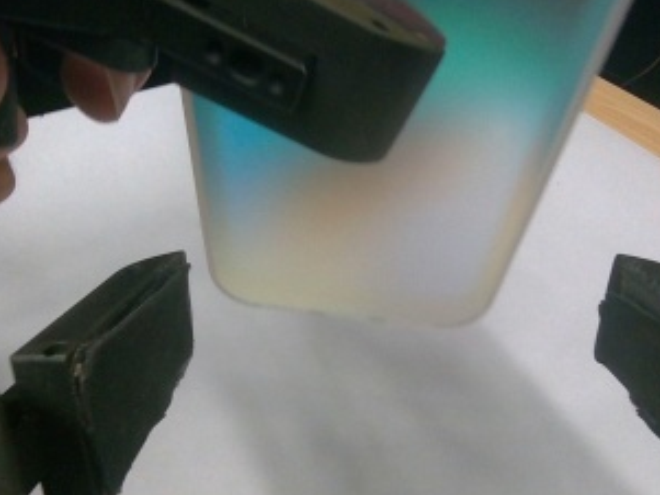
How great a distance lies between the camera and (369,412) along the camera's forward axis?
214mm

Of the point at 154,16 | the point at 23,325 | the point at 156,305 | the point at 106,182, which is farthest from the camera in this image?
the point at 106,182

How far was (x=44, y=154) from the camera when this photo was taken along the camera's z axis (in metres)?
0.340

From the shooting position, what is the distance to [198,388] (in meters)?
0.222

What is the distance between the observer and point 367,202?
0.091 m

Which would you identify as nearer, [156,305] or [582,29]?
[582,29]

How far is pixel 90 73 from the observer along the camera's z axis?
0.273 feet

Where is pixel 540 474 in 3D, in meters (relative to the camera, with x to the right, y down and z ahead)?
(0.088, 0.095, 0.195)

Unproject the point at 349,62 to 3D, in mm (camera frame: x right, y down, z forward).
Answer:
(3, -24, 63)

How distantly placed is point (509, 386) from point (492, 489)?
0.159 feet

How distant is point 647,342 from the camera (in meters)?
0.087

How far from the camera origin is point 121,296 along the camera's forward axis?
0.277 feet

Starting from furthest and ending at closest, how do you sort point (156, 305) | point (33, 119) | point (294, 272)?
1. point (33, 119)
2. point (294, 272)
3. point (156, 305)

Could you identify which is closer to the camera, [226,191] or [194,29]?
[194,29]

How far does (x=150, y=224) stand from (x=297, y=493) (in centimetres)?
18.0

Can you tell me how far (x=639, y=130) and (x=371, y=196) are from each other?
1.337 ft

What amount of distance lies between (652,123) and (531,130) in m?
0.416

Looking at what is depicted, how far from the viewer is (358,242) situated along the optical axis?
9.8cm

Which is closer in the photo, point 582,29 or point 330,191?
point 582,29

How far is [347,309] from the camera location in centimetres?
12.8

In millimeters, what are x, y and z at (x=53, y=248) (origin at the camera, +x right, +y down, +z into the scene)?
(-160, 1, 281)

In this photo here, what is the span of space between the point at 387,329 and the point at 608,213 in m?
0.172

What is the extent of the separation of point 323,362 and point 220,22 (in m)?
0.189
